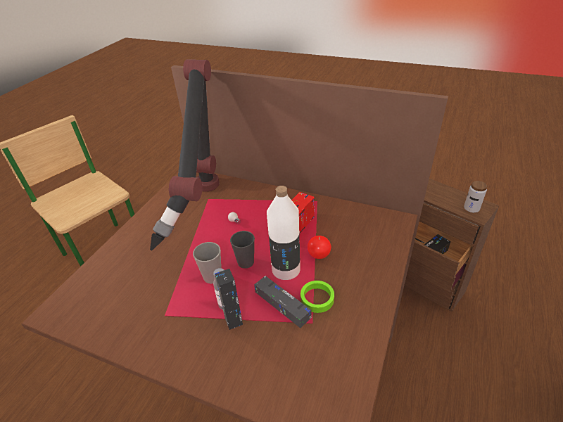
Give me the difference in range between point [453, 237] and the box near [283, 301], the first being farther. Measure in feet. 2.8 ft.
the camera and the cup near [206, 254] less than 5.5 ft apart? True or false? True.
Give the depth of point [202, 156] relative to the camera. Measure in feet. 4.9 ft.
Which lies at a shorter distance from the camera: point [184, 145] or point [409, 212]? Point [184, 145].
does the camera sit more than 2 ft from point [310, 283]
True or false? True.
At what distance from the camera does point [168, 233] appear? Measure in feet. 3.8 ft.
